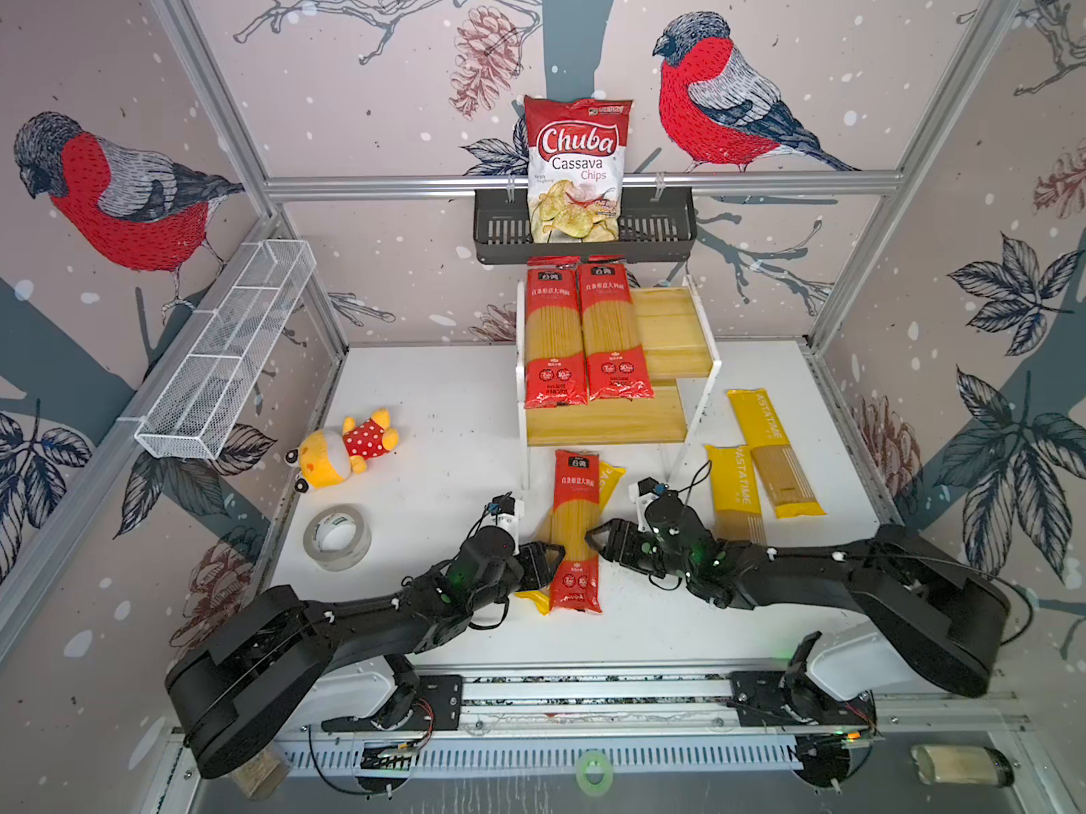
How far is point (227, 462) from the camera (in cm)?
87.0
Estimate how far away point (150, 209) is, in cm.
71.8
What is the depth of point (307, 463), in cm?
94.4
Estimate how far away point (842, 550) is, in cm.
52.8
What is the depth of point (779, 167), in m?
0.95
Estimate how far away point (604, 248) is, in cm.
91.4
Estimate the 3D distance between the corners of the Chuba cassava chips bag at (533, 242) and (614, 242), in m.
0.15
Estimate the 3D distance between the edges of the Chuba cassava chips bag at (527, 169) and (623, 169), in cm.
16.7
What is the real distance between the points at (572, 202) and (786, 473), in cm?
65.8
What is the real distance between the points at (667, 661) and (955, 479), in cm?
57.1
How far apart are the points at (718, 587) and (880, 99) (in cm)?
85.4
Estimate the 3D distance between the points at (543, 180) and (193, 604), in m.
0.88
